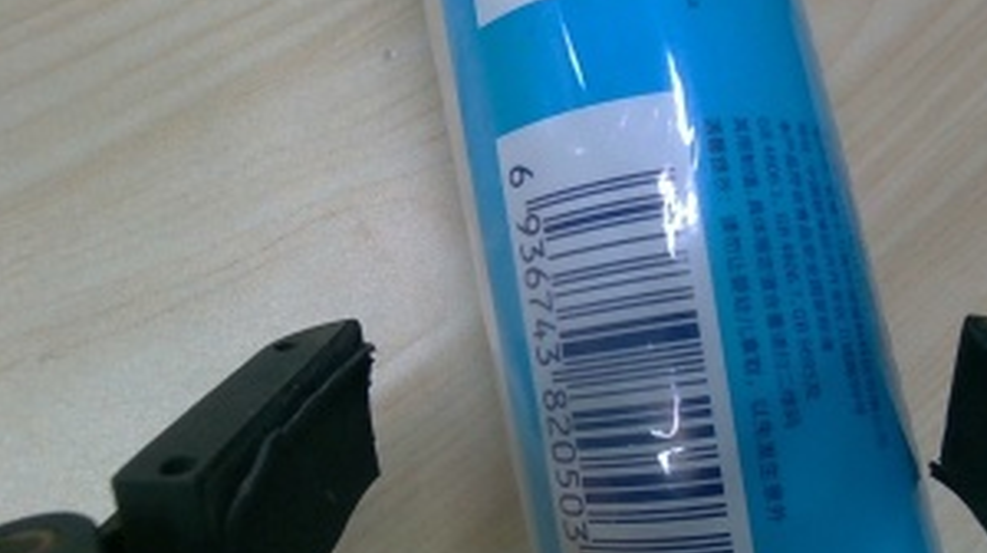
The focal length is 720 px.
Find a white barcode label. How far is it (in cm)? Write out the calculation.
Position in the image: (649, 505)
Opposite edges: (534, 372), (720, 344)
Size in pixels = √((720 - 534)² + (372 - 344)²) = 188 px
True size ≈ 2.4 cm
Depth = focal length · true size / size in pixels = 720 · 2.4 / 188 = 9.2 cm
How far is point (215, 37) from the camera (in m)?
0.133
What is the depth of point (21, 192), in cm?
12.2
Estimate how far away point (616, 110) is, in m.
0.088
